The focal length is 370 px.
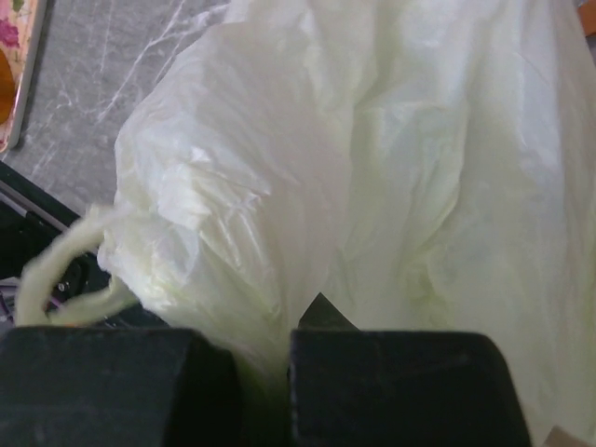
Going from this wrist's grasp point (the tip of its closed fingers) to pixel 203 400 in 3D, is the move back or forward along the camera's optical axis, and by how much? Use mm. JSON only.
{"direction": "back", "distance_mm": 111}

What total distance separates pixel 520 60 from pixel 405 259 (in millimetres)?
149

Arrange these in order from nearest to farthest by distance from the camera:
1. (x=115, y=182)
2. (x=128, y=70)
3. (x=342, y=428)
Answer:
(x=342, y=428)
(x=128, y=70)
(x=115, y=182)

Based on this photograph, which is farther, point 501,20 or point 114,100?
point 114,100

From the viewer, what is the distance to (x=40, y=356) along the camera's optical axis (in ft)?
0.11

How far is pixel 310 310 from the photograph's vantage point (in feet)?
0.30

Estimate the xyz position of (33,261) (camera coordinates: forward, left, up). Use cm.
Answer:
(45.4, 34.0, -5.0)

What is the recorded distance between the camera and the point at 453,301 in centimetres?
25.3

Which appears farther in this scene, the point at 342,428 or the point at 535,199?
the point at 535,199

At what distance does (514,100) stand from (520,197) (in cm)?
6.4

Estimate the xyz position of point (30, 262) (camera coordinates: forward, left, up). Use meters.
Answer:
(0.451, 0.342, -0.050)

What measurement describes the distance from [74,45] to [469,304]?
47.5 cm

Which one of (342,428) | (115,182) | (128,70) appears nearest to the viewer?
(342,428)

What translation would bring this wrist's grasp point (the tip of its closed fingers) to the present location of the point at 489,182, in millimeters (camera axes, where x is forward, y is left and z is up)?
(95, -129, 44)

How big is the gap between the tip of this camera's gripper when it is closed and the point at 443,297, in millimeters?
152

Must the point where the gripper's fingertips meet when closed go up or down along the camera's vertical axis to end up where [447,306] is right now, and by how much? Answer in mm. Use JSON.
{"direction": "down", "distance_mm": 41}

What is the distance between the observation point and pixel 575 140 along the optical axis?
22.6cm

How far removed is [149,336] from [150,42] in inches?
16.35

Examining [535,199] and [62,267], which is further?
[62,267]

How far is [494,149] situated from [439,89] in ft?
0.18

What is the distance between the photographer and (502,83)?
239mm

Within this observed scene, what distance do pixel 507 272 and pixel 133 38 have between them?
0.41 m

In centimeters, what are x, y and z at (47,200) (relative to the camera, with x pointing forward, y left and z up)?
(45.6, 32.5, 2.6)

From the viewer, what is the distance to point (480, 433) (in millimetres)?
28

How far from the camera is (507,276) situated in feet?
0.78

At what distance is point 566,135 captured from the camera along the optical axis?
8.86 inches

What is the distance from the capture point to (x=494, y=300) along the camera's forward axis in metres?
0.24
